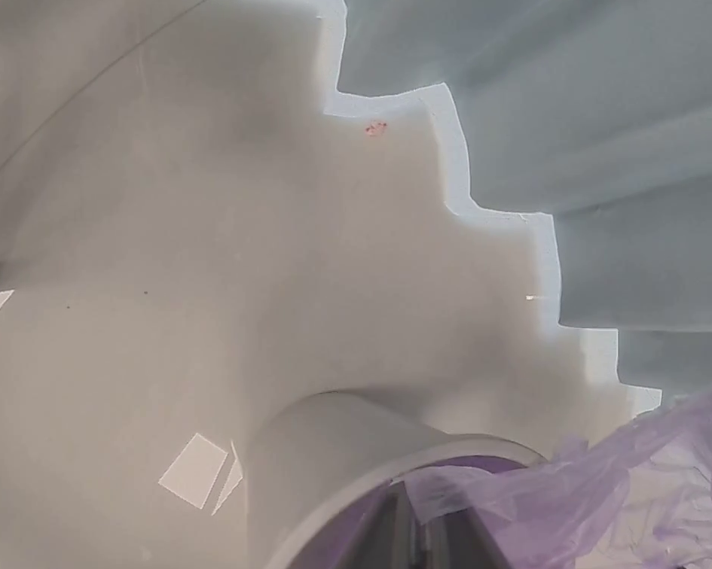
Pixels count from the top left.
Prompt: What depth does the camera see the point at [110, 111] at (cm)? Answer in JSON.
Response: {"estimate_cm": 34.6}

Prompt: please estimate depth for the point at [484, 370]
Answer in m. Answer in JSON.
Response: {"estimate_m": 0.476}

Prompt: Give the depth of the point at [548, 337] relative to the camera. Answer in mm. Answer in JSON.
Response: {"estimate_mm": 514}

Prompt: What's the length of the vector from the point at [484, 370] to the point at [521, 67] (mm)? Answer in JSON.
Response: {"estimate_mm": 361}

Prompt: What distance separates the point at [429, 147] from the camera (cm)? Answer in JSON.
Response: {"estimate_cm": 46.1}

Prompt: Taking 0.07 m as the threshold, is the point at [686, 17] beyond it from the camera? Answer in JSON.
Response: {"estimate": true}

